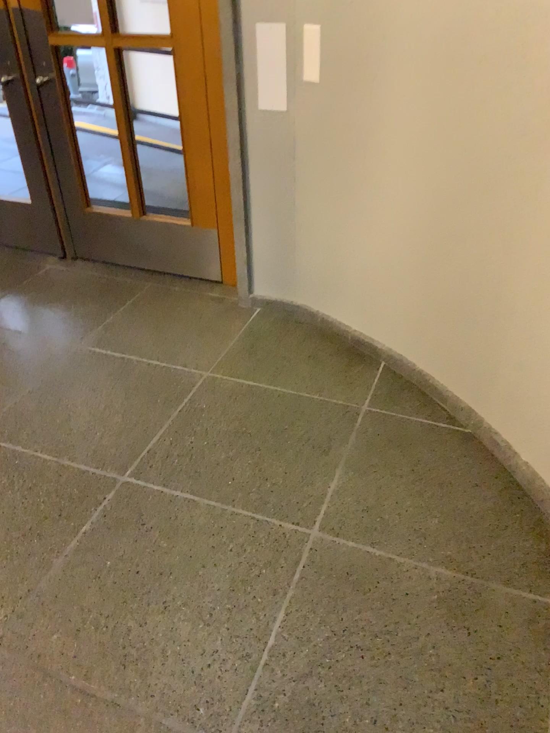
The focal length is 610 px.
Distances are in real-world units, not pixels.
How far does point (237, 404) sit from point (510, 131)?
143 cm

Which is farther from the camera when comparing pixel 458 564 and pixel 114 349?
pixel 114 349

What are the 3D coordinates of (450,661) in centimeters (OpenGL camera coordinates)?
(47, -81, -162)

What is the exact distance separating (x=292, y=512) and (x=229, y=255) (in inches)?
64.8

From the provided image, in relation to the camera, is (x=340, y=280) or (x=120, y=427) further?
(x=340, y=280)

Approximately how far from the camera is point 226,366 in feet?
9.17

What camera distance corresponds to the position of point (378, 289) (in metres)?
2.63

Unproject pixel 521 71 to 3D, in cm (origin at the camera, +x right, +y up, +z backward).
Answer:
(70, 82, -173)

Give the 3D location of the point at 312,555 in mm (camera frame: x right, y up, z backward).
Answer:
(122, -623, -1919)

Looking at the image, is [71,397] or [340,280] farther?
[340,280]

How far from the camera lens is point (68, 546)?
6.46 ft

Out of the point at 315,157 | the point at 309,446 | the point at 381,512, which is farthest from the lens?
the point at 315,157

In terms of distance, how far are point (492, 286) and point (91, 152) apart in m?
2.99

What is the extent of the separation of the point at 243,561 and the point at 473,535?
2.43 feet

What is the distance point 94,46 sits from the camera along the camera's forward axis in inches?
116

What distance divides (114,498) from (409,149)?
64.6 inches

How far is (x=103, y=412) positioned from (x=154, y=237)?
4.17ft

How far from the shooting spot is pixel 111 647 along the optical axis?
1684 millimetres

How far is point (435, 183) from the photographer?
2162mm

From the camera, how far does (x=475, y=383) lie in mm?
2275

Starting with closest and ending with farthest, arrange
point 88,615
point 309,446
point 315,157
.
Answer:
1. point 88,615
2. point 309,446
3. point 315,157

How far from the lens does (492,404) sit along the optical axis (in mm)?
2213

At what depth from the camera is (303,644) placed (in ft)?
5.50
